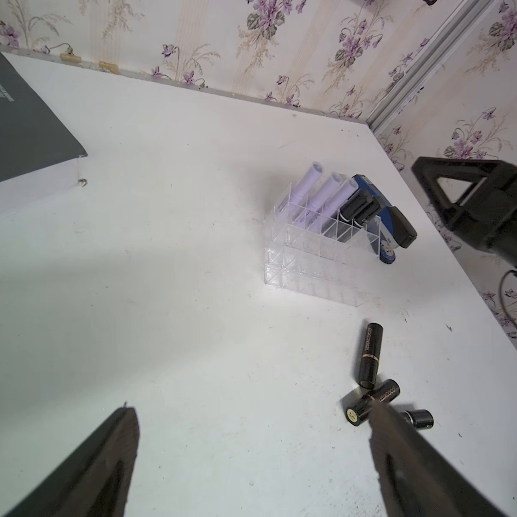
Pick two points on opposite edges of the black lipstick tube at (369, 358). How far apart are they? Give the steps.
True size ≈ 7.9 cm
Endpoints: (364, 387), (376, 323)
Size in the image = √((376 - 364)² + (387 - 323)²) = 65 px
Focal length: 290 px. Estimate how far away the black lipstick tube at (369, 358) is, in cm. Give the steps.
Distance = focal length × true size / size in the image = 290 × 7.9 / 65 = 35.2 cm
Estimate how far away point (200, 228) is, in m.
0.343
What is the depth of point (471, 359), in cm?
46.9
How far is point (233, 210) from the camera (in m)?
0.382
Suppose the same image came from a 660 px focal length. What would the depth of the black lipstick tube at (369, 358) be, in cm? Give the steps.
Distance = focal length × true size / size in the image = 660 × 7.9 / 65 = 80.2 cm
